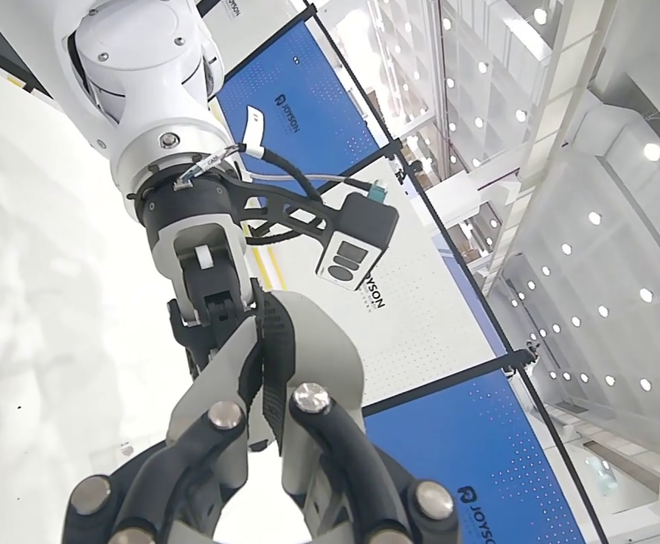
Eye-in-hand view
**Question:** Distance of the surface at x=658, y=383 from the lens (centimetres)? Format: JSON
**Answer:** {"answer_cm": 514.3}

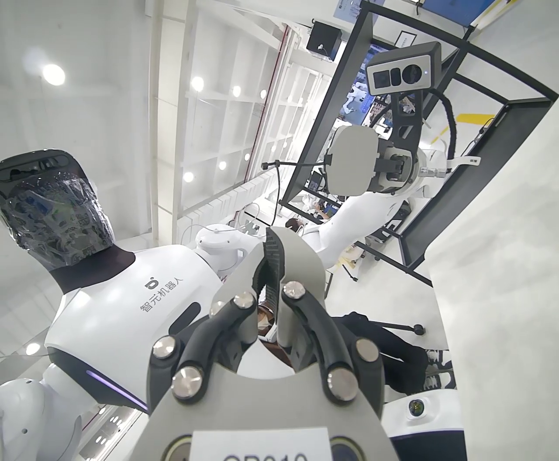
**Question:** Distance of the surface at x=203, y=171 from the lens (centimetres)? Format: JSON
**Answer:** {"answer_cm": 408.7}

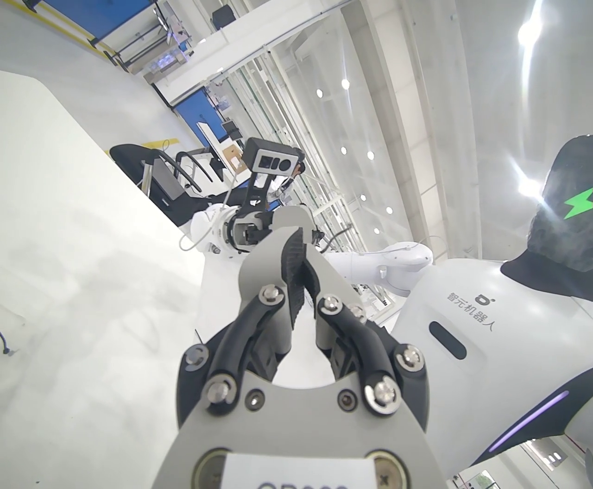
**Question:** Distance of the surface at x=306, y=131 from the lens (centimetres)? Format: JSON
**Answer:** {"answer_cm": 546.3}

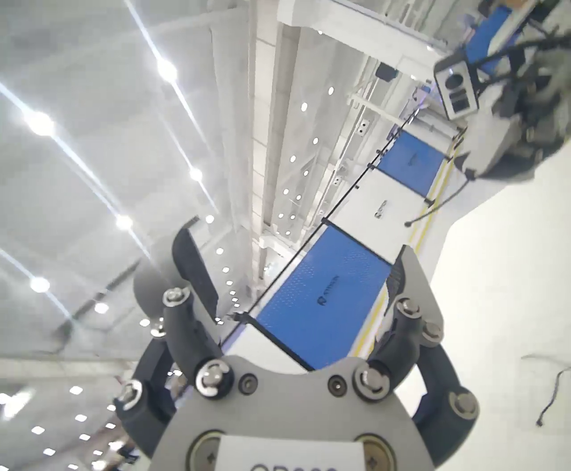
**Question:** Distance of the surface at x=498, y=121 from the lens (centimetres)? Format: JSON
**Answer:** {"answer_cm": 15.2}

